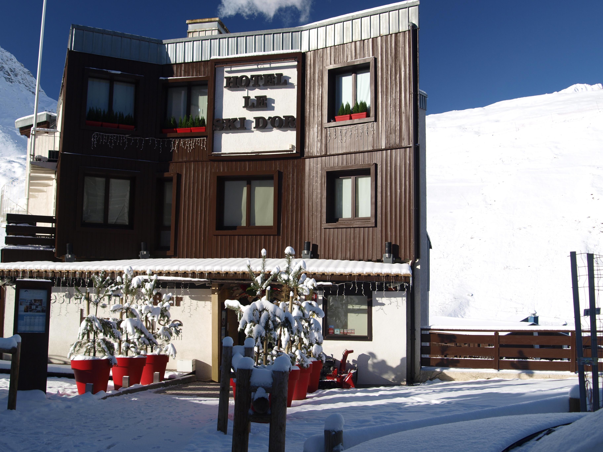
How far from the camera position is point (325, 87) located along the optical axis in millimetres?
15453

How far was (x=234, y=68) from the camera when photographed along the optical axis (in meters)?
16.3

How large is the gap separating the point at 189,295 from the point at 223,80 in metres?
6.85

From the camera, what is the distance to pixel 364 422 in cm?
791

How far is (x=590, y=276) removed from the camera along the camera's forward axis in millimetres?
6336

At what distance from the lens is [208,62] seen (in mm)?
16562

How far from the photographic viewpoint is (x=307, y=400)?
1004 cm

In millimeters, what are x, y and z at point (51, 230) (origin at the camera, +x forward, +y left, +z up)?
(16188, 7825, -147)

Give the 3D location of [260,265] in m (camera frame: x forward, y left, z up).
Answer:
(13.50, 1.07, -1.04)

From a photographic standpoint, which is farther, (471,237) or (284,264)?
(471,237)

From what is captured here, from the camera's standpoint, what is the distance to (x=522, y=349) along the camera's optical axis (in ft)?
42.4

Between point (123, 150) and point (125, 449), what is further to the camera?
point (123, 150)

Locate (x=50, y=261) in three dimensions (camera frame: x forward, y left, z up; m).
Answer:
(16.12, 7.83, -1.09)

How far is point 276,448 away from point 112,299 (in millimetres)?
10998

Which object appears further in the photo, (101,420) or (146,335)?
(146,335)

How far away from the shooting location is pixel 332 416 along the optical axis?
13.7 feet

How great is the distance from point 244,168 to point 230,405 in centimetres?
847

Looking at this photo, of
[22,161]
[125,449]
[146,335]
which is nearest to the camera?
[125,449]

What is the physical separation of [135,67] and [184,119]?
2342mm

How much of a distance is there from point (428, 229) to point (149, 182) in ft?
113

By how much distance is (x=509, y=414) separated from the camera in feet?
21.1

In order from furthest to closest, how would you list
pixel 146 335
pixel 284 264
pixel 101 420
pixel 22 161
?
pixel 22 161 > pixel 284 264 > pixel 146 335 > pixel 101 420

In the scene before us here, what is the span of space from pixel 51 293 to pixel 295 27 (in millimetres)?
10483
